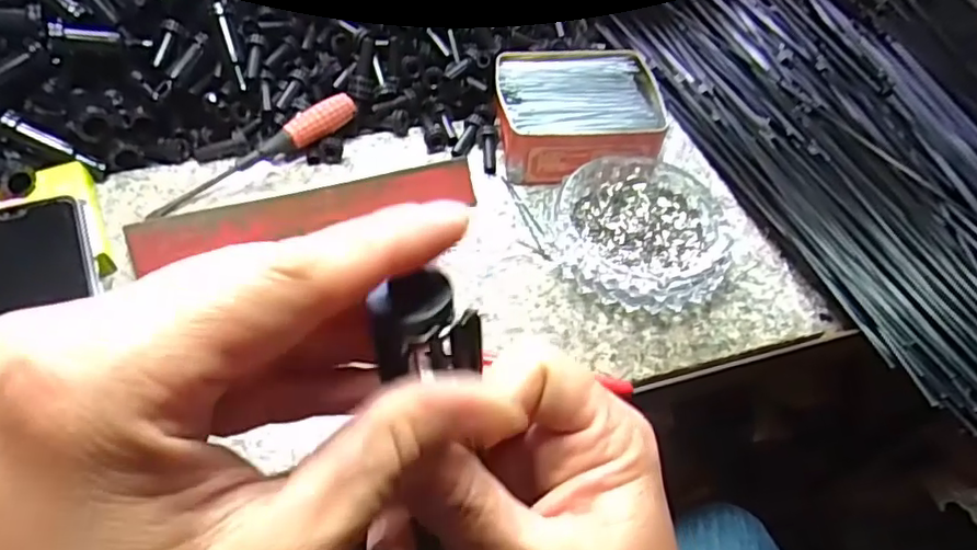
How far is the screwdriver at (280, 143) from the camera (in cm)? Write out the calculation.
Edge pixels: (147, 214), (357, 110)
Real size across the view ≈ 17.2 cm
Size in the image = √((357 - 147)² + (214 - 110)²) = 234 px
Focal length ≈ 660 px
Distance from the camera = focal length × real size / size in the image = 660 × 17.2 / 234 = 48.5 cm
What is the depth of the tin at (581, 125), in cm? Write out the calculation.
Edge pixels: (497, 117), (667, 117)
Real size across the view ≈ 13.2 cm
Size in the image = 667 - 497 = 170 px
Distance from the camera = focal length × real size / size in the image = 660 × 13.2 / 170 = 51.2 cm
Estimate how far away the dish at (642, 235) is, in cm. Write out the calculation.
Edge pixels: (554, 236), (732, 236)
Real size across the view ≈ 12.3 cm
Size in the image = 732 - 554 = 178 px
Distance from the camera = focal length × real size / size in the image = 660 × 12.3 / 178 = 45.6 cm
